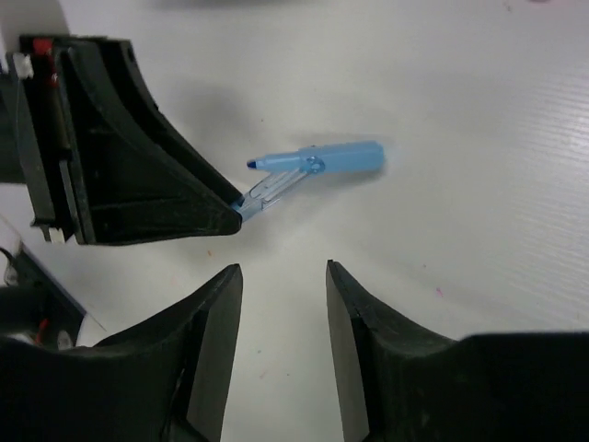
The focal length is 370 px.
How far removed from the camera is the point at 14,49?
6.21 inches

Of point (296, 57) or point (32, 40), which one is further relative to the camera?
point (296, 57)

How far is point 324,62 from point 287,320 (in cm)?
18.7

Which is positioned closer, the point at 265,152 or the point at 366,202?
the point at 366,202

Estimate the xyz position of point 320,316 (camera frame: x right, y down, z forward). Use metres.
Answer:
(0.017, 0.064, 0.252)

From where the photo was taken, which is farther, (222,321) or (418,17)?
(418,17)

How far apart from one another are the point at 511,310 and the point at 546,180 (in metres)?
0.069

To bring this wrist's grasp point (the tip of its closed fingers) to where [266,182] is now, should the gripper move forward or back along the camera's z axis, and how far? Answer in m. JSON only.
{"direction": "forward", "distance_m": 0.071}

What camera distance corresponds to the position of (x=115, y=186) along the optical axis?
19.1 cm

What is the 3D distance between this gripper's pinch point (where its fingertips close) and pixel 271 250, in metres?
0.128

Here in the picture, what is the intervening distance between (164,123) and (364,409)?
0.655ft

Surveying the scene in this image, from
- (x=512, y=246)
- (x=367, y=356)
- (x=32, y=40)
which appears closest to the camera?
(x=367, y=356)

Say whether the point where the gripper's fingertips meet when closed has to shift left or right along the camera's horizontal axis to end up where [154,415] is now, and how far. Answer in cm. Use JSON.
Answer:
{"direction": "left", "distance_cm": 1.9}

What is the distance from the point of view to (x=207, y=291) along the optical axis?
0.109 metres

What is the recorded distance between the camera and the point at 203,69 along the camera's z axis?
1.071ft

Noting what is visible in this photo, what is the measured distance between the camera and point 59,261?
1.562 feet

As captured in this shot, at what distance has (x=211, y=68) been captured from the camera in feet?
1.053

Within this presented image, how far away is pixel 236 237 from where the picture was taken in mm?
298

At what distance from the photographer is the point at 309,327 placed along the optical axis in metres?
0.256

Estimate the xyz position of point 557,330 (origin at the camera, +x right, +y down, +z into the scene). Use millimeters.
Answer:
(129, 52, 178)

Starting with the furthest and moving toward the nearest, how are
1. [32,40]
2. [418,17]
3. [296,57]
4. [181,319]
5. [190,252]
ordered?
[190,252], [296,57], [418,17], [32,40], [181,319]

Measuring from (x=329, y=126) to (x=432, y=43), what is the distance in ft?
0.260

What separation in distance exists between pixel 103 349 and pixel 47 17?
181 millimetres

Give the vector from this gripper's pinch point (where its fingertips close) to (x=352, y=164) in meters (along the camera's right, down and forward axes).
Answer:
(0.038, -0.054, 0.066)

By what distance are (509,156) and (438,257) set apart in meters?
0.066

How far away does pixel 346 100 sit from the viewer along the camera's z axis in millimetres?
245

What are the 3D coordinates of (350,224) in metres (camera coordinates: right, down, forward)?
(0.035, 0.000, 0.241)
